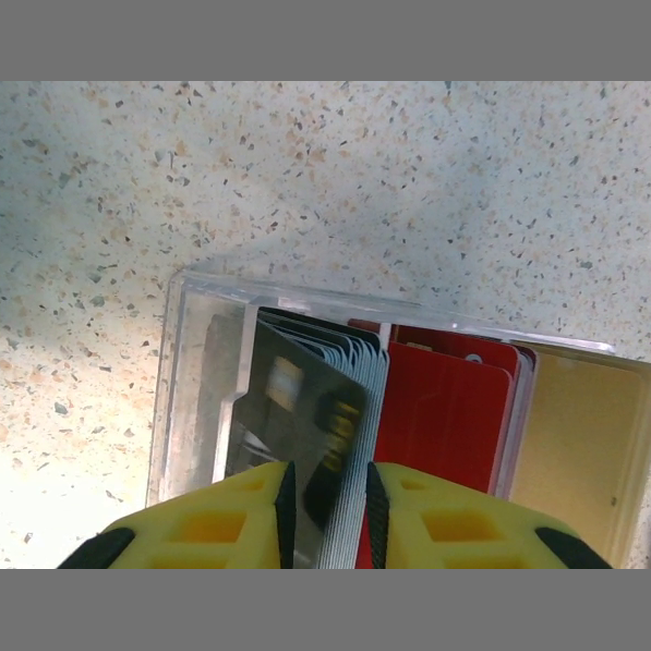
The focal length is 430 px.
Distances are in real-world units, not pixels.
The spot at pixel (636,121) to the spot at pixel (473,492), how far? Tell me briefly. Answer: Straight line: 0.206 metres.
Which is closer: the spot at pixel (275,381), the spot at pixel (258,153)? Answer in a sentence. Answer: It's the spot at pixel (275,381).
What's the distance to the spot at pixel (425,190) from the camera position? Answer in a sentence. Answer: It's about 0.162 metres away.
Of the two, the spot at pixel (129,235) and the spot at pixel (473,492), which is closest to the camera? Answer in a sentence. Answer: That's the spot at pixel (473,492).
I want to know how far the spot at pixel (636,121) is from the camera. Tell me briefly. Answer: Maybe 0.193 metres.
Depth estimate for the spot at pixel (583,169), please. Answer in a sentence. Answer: It's 0.187 metres away.
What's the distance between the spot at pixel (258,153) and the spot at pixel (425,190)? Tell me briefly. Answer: Best guess: 0.064 metres.
